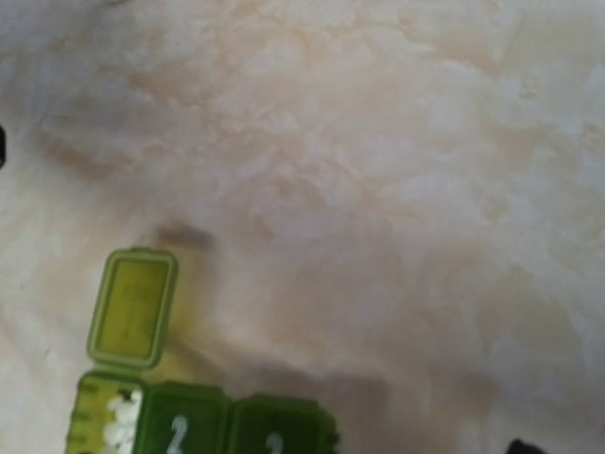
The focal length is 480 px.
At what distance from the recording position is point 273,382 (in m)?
0.158

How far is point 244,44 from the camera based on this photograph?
22.0 cm

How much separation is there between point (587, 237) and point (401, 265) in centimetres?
6.4

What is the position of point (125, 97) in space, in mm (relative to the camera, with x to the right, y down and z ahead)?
(-86, -65, 229)

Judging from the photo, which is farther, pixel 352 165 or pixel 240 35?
pixel 240 35

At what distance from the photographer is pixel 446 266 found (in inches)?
6.20

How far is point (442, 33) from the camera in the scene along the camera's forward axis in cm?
19.3

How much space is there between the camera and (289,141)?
19.3cm

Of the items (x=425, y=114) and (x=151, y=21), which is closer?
(x=425, y=114)

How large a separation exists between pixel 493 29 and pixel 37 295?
230 mm

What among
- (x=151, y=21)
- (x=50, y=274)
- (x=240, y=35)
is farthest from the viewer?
(x=151, y=21)

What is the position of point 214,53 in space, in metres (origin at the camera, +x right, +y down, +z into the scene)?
(-0.040, -0.084, 0.224)

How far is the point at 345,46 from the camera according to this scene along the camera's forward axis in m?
0.204

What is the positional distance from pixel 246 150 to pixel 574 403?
5.94 inches

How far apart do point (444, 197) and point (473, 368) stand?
0.196 feet

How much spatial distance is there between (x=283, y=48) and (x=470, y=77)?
0.084 metres

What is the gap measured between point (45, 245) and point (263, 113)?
117 mm

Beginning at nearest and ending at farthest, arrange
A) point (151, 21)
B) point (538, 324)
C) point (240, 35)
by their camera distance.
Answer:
point (538, 324), point (240, 35), point (151, 21)

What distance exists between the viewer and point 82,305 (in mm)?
190

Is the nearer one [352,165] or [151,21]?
[352,165]

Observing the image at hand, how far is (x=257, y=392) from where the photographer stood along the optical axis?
158mm

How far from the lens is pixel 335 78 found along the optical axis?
199 mm

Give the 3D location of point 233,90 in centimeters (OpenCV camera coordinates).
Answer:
(-2.9, -6.2, 21.1)
